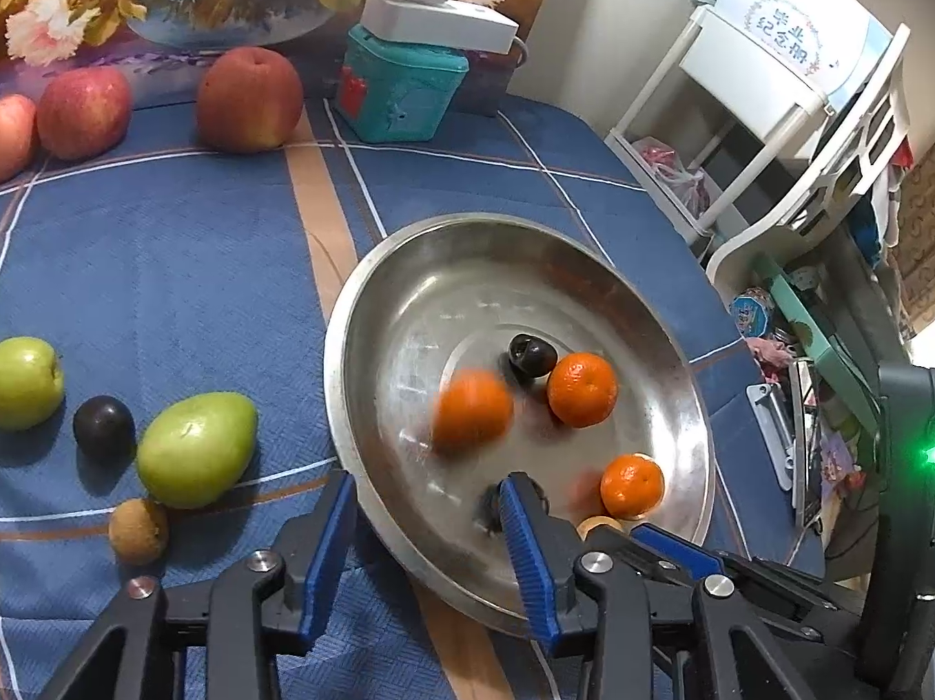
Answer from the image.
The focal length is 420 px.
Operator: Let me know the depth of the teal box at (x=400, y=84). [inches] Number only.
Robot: 9.8
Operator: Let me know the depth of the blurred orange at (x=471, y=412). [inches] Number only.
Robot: 7.0
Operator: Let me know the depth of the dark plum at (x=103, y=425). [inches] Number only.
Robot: 5.0
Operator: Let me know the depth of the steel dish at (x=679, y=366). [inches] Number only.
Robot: 9.6
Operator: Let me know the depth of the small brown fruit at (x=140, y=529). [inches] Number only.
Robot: 4.6
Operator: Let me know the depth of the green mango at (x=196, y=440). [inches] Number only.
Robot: 5.1
